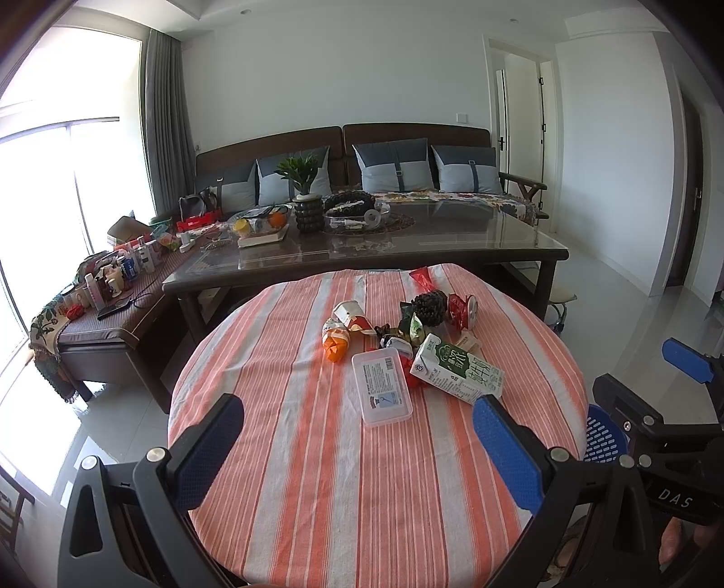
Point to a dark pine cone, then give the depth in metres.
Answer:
(429,307), 0.407 metres

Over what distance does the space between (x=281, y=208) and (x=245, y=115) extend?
5.422 feet

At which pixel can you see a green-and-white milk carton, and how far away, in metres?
(457,369), 0.311 metres

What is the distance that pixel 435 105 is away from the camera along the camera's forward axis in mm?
1759

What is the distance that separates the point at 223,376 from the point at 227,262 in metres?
0.492

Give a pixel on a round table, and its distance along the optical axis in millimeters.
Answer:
(317, 498), 238 millimeters

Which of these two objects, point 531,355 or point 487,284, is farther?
point 487,284

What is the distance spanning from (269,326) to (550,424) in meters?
0.490

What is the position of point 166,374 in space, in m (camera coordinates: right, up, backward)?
(-0.775, -0.252, -0.919)

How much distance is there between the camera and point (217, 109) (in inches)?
65.07

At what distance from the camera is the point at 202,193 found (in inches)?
61.97

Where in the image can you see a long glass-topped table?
[453, 235]

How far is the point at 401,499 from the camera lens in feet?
0.762

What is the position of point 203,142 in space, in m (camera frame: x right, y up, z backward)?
(-1.331, 1.472, -1.803)

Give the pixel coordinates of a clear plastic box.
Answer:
(383, 389)

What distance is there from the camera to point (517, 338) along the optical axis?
413 millimetres

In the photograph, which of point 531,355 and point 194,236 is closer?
point 531,355

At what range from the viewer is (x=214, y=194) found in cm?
174.5

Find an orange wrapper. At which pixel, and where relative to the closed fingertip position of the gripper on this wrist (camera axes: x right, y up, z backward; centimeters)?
(336, 346), offset (-3.0, -1.6, -28.0)

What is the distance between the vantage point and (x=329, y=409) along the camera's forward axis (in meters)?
0.341

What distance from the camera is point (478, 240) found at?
30.24 inches

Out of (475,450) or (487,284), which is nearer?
(475,450)

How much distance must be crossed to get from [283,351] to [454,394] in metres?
0.276
